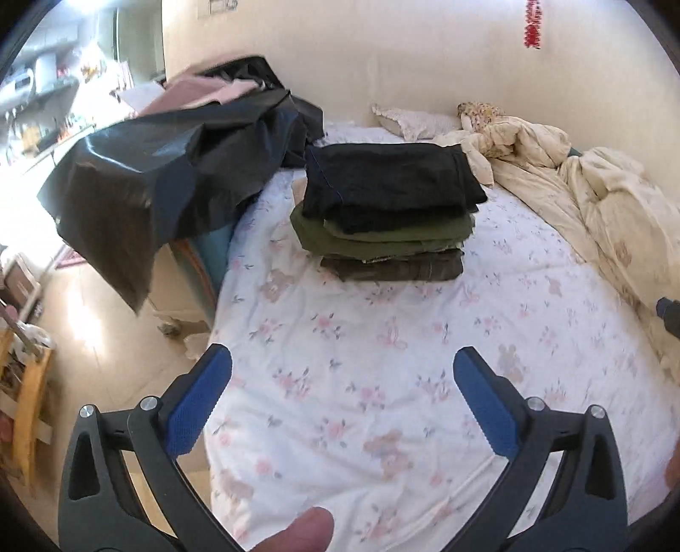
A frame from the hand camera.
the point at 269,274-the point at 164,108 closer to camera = The point at 269,274.
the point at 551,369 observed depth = 32.1 cm.
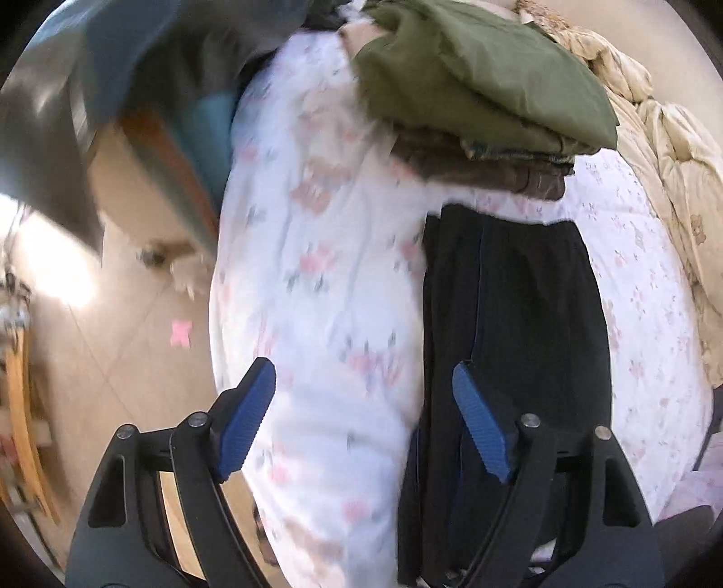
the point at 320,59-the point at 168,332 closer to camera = The point at 320,59.
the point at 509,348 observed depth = 22.8 cm.
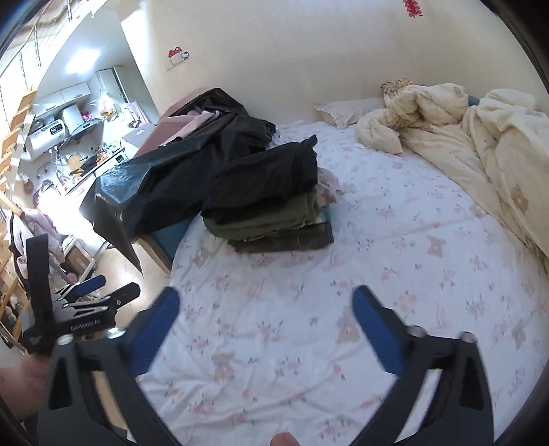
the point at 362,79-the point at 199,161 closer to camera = The point at 199,161.
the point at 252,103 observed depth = 131.6 cm.
